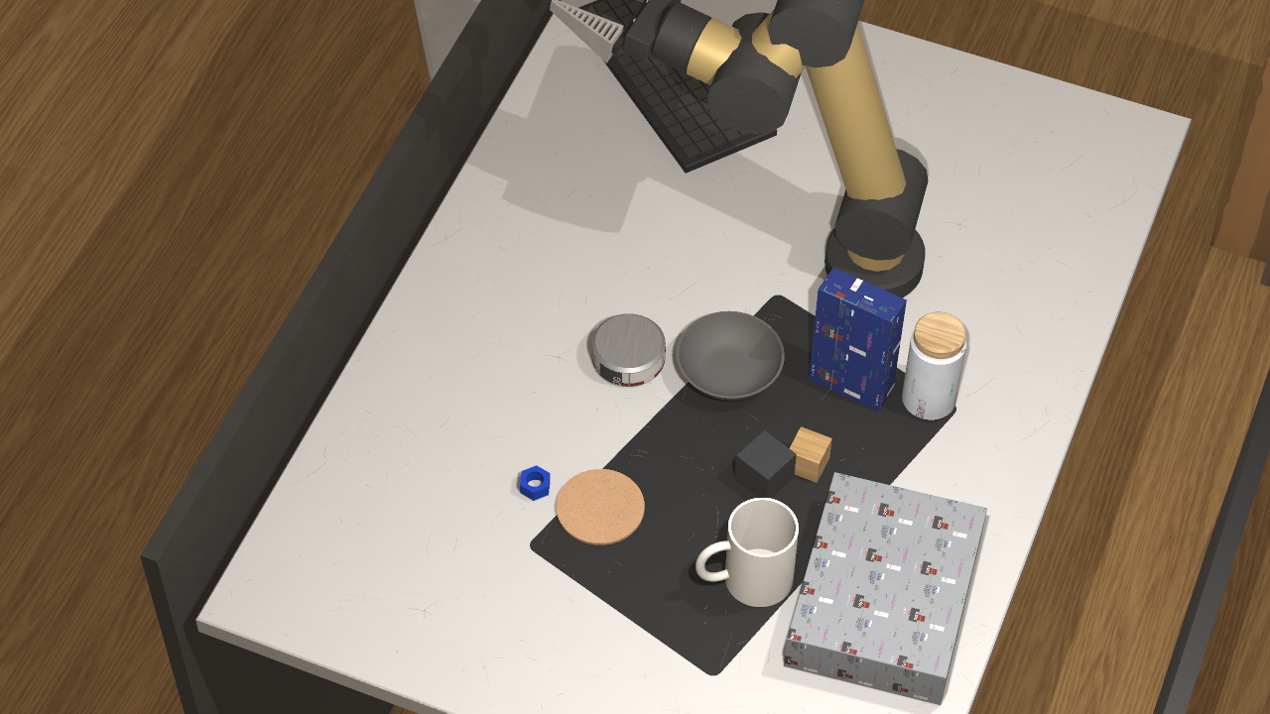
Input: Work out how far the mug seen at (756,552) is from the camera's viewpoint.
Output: 2.85 metres
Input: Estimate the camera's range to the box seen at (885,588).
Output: 2.76 metres
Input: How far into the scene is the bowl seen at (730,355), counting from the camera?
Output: 3.01 metres
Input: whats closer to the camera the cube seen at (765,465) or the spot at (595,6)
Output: the cube seen at (765,465)
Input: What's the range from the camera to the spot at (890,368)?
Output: 2.92 metres
